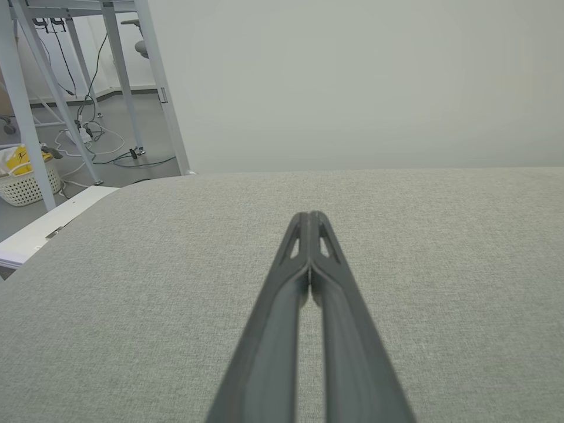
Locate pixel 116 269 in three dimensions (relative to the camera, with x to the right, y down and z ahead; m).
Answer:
(-0.176, 0.062, 0.316)

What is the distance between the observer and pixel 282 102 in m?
0.647

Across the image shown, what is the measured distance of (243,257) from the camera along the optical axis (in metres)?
0.306

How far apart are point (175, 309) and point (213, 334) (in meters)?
0.048

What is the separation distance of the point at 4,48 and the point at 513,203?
49.89 inches

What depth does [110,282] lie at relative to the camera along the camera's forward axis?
301 millimetres

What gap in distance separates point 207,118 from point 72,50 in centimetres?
243.5

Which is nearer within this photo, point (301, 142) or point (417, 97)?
point (417, 97)

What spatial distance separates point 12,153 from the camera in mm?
1259

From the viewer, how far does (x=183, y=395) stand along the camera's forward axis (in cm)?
20.6

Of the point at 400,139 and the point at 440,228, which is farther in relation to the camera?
the point at 400,139

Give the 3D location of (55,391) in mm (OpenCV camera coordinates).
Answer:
(-167, 133, 215)

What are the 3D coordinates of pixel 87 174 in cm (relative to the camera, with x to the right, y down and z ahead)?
(-96.3, -18.7, 145.1)

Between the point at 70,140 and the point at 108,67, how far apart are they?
46.64 inches

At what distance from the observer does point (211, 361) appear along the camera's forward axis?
0.222 m

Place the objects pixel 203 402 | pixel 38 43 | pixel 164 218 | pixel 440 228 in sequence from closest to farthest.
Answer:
pixel 203 402 < pixel 440 228 < pixel 164 218 < pixel 38 43

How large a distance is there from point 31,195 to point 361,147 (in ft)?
4.570

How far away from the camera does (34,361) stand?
0.778 ft

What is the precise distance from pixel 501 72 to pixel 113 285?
76.1 centimetres

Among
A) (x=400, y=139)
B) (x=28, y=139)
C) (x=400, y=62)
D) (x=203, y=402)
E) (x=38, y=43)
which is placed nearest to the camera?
(x=203, y=402)

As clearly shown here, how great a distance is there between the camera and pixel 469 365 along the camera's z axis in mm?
197

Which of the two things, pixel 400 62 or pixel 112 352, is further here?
pixel 400 62

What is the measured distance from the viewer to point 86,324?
0.856 ft
